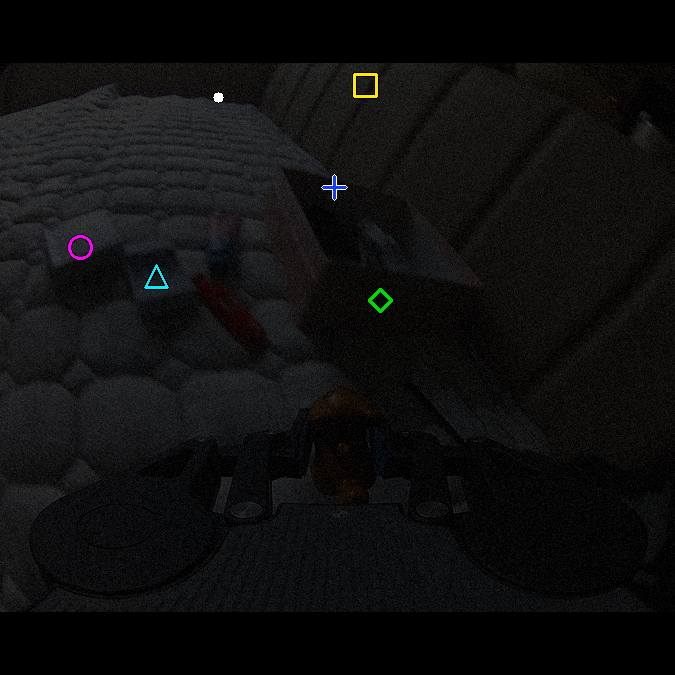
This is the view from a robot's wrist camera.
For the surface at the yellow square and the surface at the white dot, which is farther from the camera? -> surface at the white dot
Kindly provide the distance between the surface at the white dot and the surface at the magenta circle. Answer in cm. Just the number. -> 195.6
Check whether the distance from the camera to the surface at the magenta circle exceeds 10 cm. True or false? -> True
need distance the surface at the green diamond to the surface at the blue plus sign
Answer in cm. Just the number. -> 19.2
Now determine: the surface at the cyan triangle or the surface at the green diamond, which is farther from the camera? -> surface at the green diamond
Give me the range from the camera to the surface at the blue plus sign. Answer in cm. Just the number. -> 36.7
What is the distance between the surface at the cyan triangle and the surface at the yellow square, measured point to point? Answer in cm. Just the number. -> 58.1
